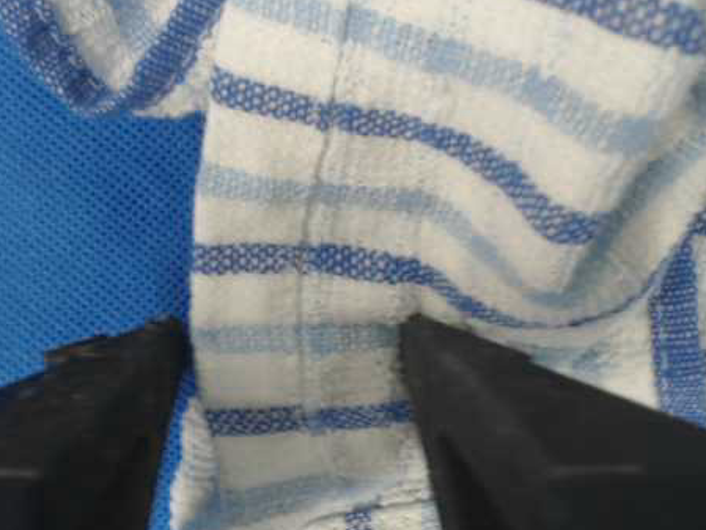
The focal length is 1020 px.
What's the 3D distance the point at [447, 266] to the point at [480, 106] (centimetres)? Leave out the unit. 2.6
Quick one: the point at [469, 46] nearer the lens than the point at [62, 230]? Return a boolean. True
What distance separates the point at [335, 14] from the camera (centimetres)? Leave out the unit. 14.9
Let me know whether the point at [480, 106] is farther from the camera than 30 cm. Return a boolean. False
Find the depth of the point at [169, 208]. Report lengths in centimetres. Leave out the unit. 17.2
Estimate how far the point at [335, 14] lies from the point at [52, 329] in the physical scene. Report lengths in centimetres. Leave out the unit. 7.1
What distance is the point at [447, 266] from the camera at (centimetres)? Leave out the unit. 16.2
